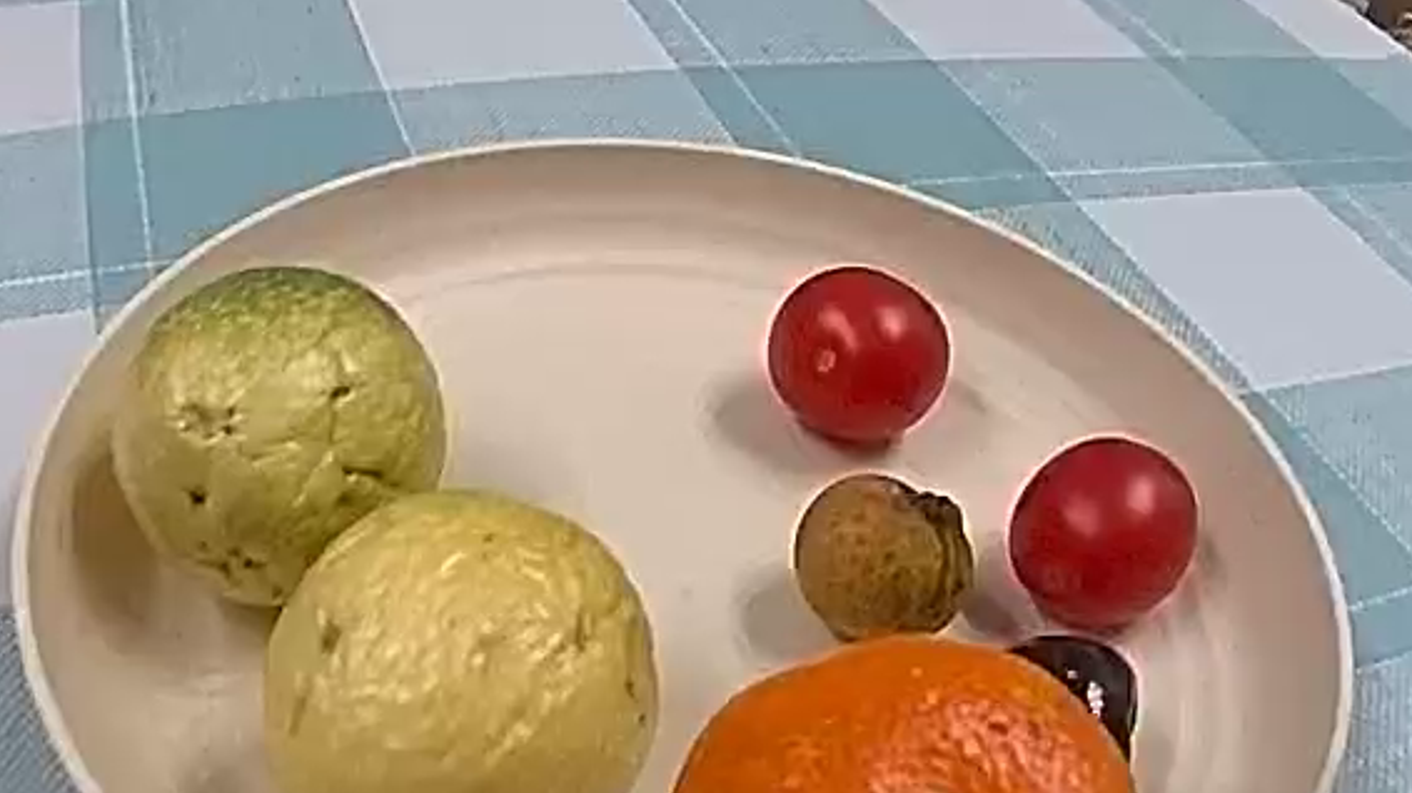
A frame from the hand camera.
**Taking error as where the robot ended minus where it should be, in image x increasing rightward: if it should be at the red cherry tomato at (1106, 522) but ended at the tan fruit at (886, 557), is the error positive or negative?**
negative

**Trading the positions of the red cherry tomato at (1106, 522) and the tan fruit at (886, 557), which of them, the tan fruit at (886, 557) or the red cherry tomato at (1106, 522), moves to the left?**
the red cherry tomato

